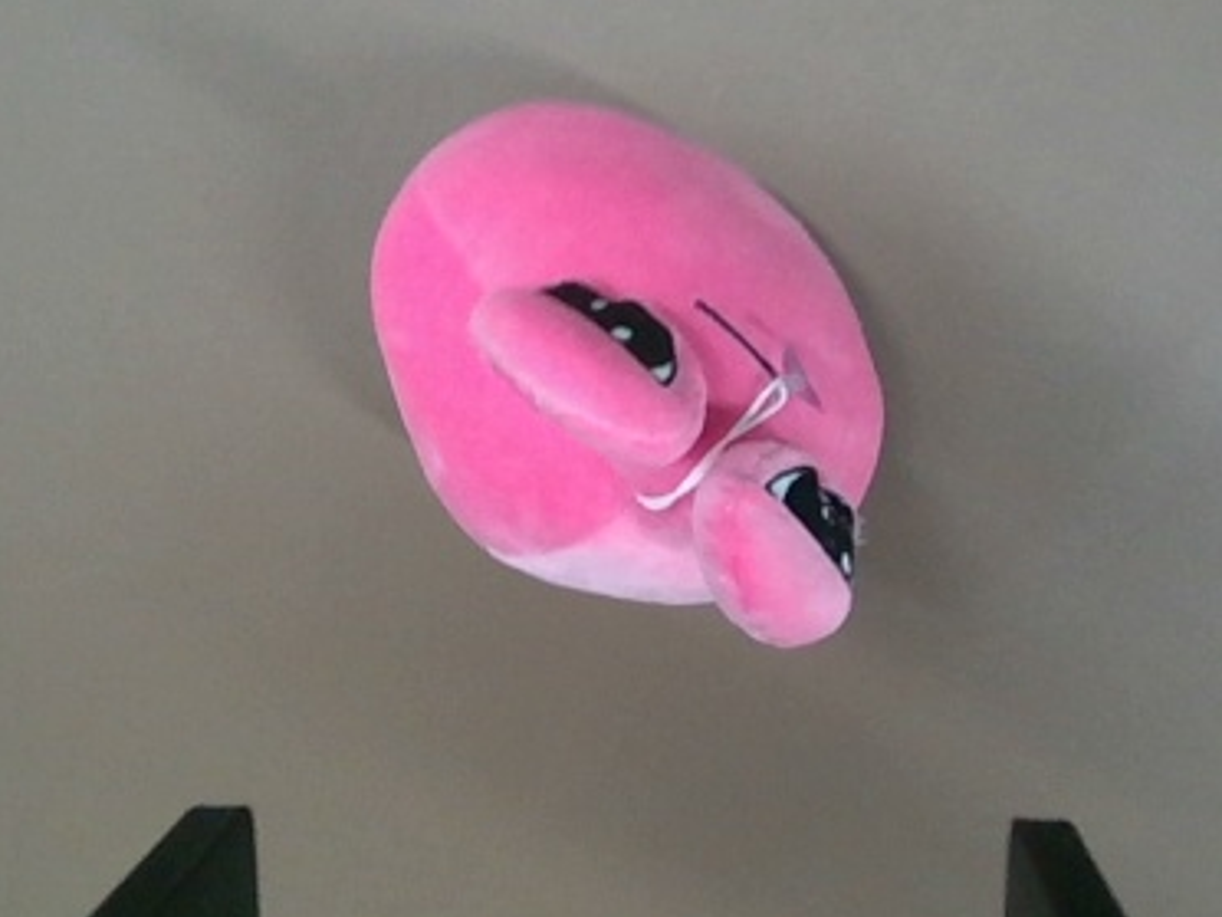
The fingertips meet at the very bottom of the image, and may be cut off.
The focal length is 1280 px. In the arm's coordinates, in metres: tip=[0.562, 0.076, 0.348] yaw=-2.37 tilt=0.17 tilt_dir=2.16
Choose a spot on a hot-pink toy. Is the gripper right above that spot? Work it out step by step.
Hot-pink toy: at (625, 382)
Where the gripper would land: (693, 479)
Error right in the picture: about -0.014 m
Error up in the picture: about 0.033 m
Picture right, in the arm's axes = (cos(yaw), sin(yaw)) = (cos(-2.37), sin(-2.37)) = (-0.717, -0.697)
Picture up, in the arm's axes = (-sin(yaw), cos(yaw)) = (0.697, -0.717)
Move = error right * picture right + error up * picture up = -0.014 * (-0.717, -0.697) + 0.033 * (0.697, -0.717) = (0.033, -0.014) m
Goal = tip + move = (0.562, 0.076) + (0.033, -0.014) = (0.595, 0.062) m
Length of the move = sqrt(0.033^2 + (-0.014)^2) = 0.036 m
Lined up (within 0.02 m)? 0.036 >= 0.02, so no
